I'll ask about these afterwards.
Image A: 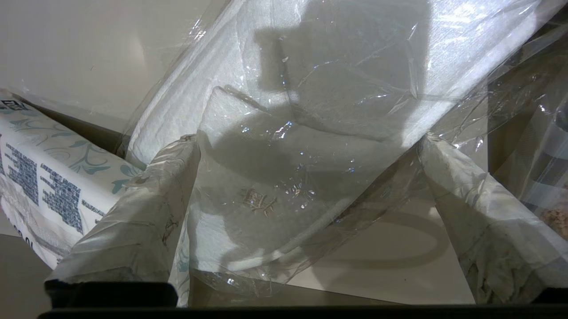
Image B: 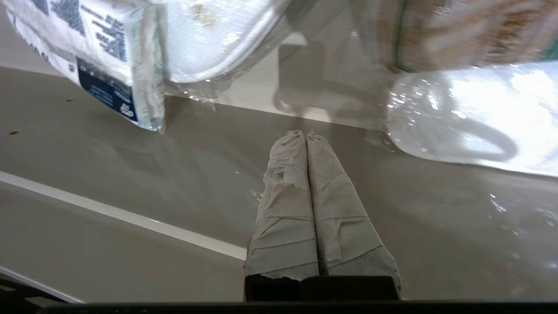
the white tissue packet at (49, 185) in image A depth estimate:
15.4 centimeters
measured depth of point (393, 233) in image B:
18.7 centimeters
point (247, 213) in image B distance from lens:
20.3 centimeters
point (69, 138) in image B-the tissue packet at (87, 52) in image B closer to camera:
the tissue packet at (87, 52) in image B
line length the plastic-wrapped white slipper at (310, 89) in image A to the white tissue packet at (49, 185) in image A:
15.2 centimeters
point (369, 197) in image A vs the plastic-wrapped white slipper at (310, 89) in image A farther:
point (369, 197) in image A
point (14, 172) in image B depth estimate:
23.9 centimeters
